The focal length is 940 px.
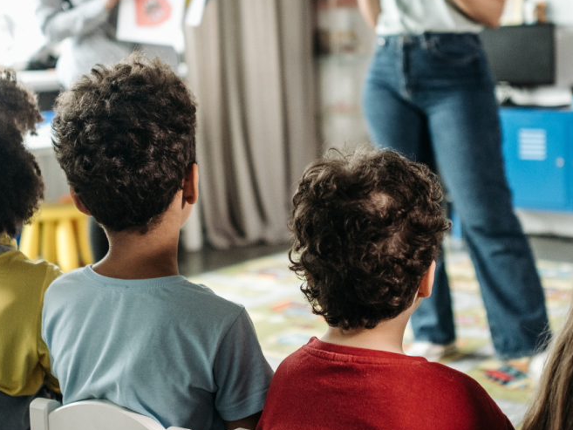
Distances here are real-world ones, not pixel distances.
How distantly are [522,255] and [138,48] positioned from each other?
1.21 metres

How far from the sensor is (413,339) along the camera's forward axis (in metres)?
2.66

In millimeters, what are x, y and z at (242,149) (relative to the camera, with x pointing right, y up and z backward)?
(-202, 298, -4284)

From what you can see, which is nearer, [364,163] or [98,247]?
[364,163]

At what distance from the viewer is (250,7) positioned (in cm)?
429

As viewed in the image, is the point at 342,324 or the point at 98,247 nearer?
the point at 342,324

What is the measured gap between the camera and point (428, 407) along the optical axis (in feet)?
2.95

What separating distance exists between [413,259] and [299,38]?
370cm

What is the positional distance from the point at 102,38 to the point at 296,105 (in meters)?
1.98

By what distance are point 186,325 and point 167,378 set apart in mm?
60

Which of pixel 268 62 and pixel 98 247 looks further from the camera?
pixel 268 62

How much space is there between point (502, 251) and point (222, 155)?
2155 mm

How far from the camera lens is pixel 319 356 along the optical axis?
0.95m

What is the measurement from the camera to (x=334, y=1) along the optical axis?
15.4 feet

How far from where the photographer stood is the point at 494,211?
2.34 meters

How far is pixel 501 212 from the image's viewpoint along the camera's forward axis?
7.67 feet

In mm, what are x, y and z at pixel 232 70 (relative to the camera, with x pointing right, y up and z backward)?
(-246, 657, -4252)

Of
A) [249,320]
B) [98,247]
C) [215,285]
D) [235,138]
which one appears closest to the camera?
[249,320]

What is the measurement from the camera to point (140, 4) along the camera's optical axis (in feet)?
8.61

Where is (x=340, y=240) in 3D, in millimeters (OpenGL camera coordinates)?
(55, -25, -953)

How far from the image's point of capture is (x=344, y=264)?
37.7 inches

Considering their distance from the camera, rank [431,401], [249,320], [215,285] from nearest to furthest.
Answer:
[431,401] < [249,320] < [215,285]

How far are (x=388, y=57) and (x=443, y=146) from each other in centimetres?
27
